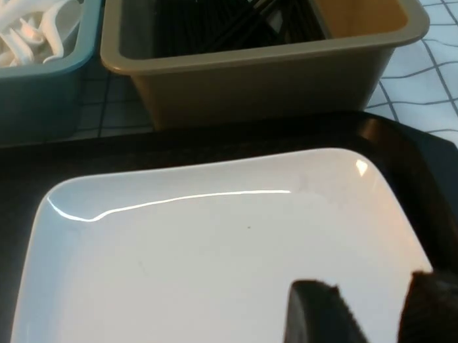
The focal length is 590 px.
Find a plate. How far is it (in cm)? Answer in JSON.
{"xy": [172, 249], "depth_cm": 41.5}
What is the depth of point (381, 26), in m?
0.472
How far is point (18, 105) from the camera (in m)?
0.481
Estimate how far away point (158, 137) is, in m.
0.492
